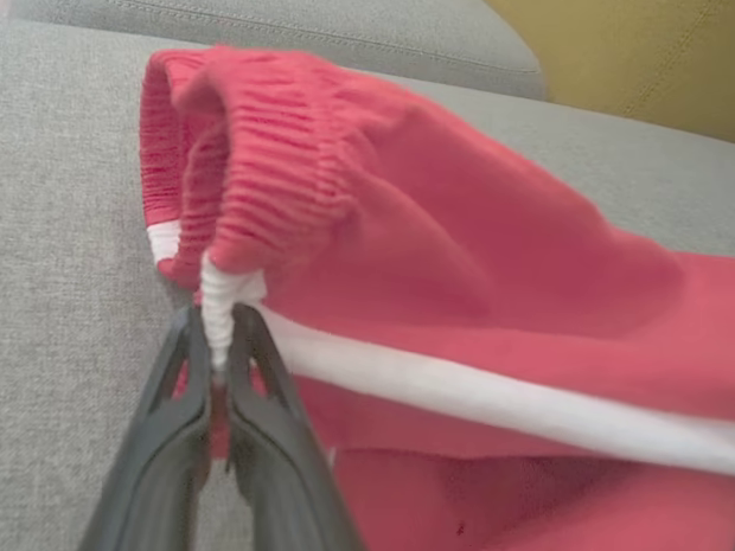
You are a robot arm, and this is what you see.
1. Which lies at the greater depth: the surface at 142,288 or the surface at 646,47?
the surface at 646,47
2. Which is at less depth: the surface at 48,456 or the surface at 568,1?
the surface at 48,456
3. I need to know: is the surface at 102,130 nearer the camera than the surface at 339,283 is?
no
